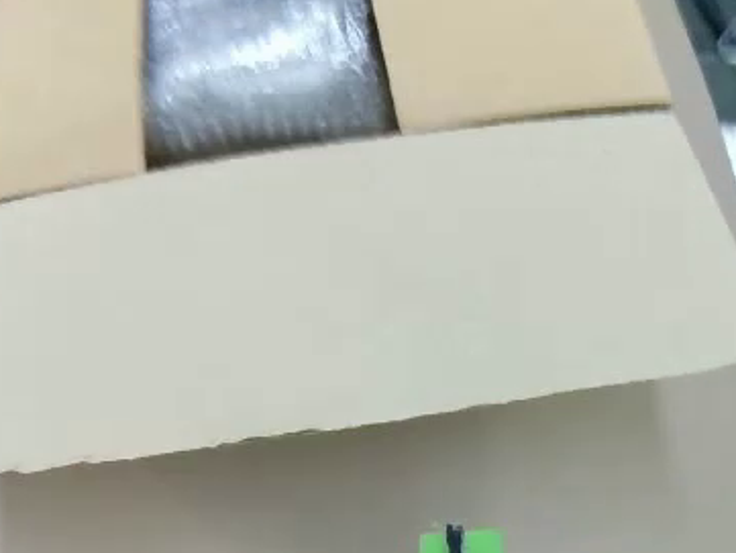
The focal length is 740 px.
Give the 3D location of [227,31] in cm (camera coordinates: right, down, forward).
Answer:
(-6.4, -11.2, 32.1)

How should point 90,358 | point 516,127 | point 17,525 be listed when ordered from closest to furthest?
1. point 90,358
2. point 516,127
3. point 17,525

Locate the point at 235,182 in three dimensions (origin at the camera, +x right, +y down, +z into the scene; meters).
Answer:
(-0.052, -0.038, 0.288)

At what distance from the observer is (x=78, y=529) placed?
35.5 centimetres

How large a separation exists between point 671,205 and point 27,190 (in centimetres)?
26.7

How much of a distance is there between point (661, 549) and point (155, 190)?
0.309 meters

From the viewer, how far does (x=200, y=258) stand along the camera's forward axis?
0.883 ft

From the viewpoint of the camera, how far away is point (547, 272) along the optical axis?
0.857 ft

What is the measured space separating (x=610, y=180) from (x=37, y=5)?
27.3 cm

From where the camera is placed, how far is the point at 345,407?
23.4 cm

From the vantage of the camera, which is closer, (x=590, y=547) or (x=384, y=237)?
(x=384, y=237)

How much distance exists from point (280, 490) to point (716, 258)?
23.7 centimetres

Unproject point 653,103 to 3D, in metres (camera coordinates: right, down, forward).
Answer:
(0.128, -0.081, 0.312)

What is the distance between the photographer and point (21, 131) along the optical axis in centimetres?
30.0

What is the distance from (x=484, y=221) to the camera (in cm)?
27.4

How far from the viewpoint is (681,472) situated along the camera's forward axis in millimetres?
367

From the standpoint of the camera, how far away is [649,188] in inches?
11.12

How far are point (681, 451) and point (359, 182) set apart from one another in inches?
9.19

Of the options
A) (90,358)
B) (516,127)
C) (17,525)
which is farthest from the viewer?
(17,525)

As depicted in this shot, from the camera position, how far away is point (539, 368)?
0.240m

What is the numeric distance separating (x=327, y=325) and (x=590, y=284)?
0.095 metres

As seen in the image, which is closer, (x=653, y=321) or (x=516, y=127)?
(x=653, y=321)
